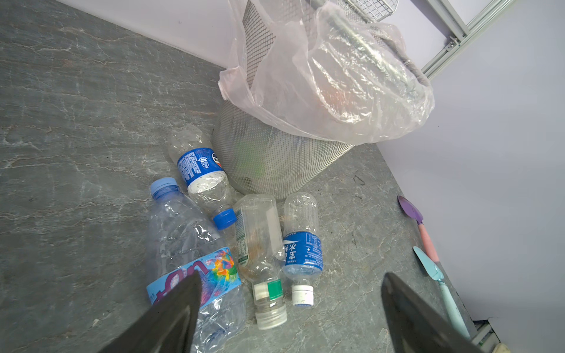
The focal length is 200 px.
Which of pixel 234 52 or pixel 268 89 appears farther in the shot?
pixel 234 52

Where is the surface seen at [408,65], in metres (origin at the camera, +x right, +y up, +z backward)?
(0.188, 0.156, -0.306)

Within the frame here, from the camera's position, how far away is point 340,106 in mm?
169

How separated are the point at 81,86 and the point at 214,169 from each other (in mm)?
251

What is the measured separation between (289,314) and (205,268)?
15.1cm

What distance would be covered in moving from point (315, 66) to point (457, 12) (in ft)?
2.530

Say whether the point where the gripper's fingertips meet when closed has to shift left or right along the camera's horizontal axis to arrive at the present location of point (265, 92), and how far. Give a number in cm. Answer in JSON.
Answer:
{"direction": "left", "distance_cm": 2.0}

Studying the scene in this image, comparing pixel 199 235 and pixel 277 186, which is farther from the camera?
pixel 277 186

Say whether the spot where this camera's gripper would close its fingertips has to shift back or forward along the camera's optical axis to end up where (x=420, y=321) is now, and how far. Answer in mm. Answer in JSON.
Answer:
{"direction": "back", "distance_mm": 27}

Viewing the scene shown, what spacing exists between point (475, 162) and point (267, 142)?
2.291ft

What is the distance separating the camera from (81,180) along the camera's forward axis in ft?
0.820

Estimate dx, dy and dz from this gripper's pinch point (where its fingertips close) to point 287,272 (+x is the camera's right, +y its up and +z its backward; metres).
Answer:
(0.002, -0.089, -0.207)

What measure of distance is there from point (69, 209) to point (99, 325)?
12.6 cm

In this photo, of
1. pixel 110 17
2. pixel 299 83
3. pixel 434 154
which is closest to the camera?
pixel 299 83

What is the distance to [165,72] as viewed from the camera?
42.1cm

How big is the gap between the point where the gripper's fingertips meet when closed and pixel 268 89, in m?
0.160

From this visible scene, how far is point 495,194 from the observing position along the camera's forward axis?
566mm

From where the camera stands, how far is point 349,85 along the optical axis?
0.526ft

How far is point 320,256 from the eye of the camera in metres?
0.303

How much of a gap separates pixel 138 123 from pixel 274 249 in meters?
0.293

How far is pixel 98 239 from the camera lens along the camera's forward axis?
22.9cm

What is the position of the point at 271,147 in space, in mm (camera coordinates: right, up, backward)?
(-21, 33, -273)

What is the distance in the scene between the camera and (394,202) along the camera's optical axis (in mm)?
641

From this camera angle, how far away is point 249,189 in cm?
35.0

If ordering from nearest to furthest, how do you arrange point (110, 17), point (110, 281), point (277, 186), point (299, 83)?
point (299, 83)
point (110, 281)
point (277, 186)
point (110, 17)

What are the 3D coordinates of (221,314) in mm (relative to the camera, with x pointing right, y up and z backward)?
(-68, -138, -207)

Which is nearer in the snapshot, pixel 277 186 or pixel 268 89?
pixel 268 89
